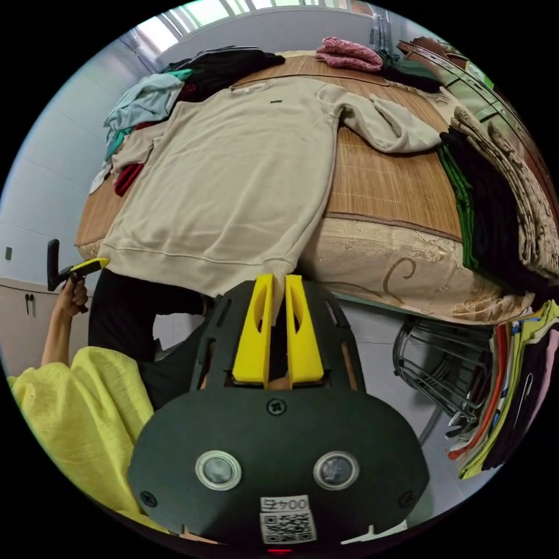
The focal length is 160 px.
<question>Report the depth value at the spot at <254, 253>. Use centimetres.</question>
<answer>30.2 cm</answer>
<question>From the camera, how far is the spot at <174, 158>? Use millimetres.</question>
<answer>384 mm</answer>
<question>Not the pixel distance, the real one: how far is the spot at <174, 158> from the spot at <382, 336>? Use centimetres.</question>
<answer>128.5 cm</answer>
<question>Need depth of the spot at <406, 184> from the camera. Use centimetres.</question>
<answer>24.8 cm</answer>
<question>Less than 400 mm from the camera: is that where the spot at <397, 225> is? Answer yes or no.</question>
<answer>yes</answer>
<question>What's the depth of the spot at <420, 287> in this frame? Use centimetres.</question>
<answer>27.5 cm</answer>
